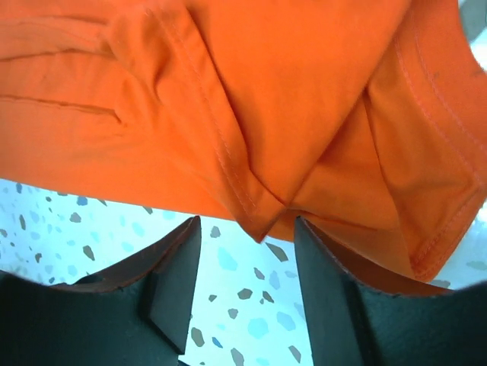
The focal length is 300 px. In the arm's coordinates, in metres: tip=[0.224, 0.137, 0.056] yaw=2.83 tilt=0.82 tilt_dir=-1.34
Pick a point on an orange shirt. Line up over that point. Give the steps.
Orange shirt: at (257, 113)
Going straight down, the gripper lands at: (263, 214)
Gap right in the image ≈ -0.011 m
Gap up in the image ≈ 0.054 m
Image right, in the arm's axes = (cos(yaw), sin(yaw)) = (cos(2.83), sin(2.83)) = (-0.952, 0.307)
Image up, in the arm's axes = (-sin(yaw), cos(yaw)) = (-0.307, -0.952)
Move = gap right * image right + gap up * image up = -0.011 * (-0.952, 0.307) + 0.054 * (-0.307, -0.952) = (-0.006, -0.055) m
Goal = tip + move = (0.224, 0.137) + (-0.006, -0.055) = (0.218, 0.082) m
Distance to move = sqrt((-0.006)^2 + (-0.055)^2) = 0.055 m
Lined up already (within 0.02 m)? 0.055 >= 0.02, so no
